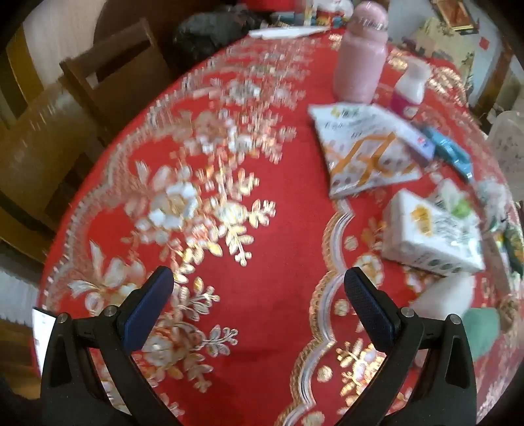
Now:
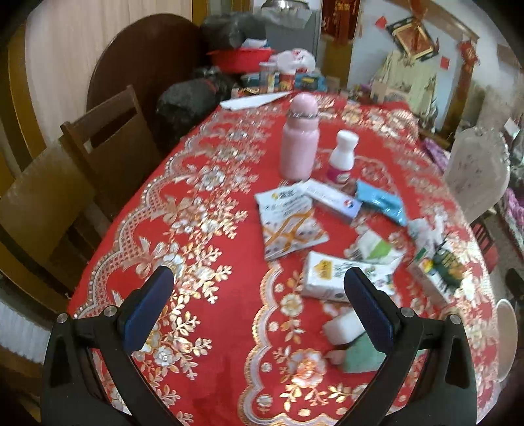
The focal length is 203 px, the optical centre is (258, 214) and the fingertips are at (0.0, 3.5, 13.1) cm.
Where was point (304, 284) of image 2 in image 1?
[392, 240]
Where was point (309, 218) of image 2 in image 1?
[394, 142]
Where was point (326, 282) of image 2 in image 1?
[426, 241]
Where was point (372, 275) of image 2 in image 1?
[466, 238]
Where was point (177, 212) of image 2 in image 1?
[194, 127]
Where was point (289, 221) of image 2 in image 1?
[362, 143]
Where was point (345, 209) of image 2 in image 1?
[420, 147]
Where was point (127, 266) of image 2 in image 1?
[114, 205]
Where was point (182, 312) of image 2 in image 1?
[190, 279]
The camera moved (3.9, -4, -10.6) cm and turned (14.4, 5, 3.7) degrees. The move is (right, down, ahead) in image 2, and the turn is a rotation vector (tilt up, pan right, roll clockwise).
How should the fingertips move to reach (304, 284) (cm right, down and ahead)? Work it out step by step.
Match in image 1: (392, 240)
Lens distortion: too large to triangulate
Depth by eye ≈ 23.0 cm
Right of the camera ≈ 5.5 cm
Down from the camera ≈ 8.5 cm
Offset = (right, down, depth) - fingertips = (5.5, 8.5, 23.0) - (0.0, 3.5, 13.1) = (5.5, 5.0, 9.9) cm
Would the fingertips close on that exact spot? no
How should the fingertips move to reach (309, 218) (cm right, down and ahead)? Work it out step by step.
Match in image 1: (394, 142)
Lens distortion: too large to triangulate
Depth by eye ≈ 27.7 cm
Right of the camera = (x - centre x) · depth / focal length = (309 - 258) · 27.7 / 203 = 7.0 cm
Down from the camera = (y - centre y) · depth / focal length = (218 - 214) · 27.7 / 203 = 0.5 cm
Offset = (right, down, depth) - fingertips = (7.0, 0.5, 27.7) - (0.0, 3.5, 13.1) = (7.0, -3.0, 14.6) cm
Would the fingertips close on that exact spot? no
